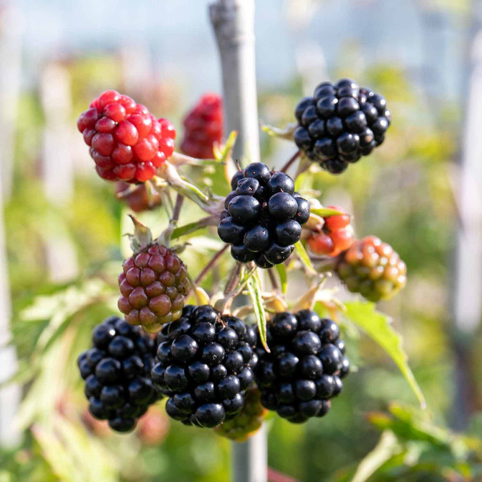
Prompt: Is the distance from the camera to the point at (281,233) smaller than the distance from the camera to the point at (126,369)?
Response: yes

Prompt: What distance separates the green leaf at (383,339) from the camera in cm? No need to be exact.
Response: 19

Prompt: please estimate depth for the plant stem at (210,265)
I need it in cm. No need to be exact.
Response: 18

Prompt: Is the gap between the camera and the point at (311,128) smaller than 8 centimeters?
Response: no

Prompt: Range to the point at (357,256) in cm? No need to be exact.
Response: 19

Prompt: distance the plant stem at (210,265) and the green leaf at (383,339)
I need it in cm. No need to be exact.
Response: 4

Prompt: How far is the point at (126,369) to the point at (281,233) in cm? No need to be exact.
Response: 5

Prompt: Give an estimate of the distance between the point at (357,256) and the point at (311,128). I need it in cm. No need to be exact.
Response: 3

